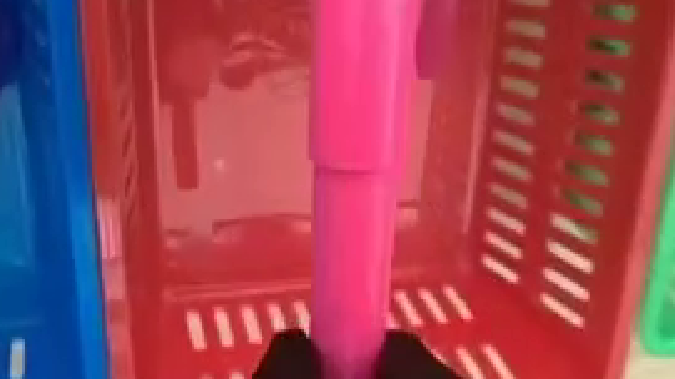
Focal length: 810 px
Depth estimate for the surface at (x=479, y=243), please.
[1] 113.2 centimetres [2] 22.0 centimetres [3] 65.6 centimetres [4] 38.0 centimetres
2
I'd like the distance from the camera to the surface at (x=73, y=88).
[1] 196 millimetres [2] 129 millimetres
2
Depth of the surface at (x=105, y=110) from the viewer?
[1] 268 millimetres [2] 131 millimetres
2
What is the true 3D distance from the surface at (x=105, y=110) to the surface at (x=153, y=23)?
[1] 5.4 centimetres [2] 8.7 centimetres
1
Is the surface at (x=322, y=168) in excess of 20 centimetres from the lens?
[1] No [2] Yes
1
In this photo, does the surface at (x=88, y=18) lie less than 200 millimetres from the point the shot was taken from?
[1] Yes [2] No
1
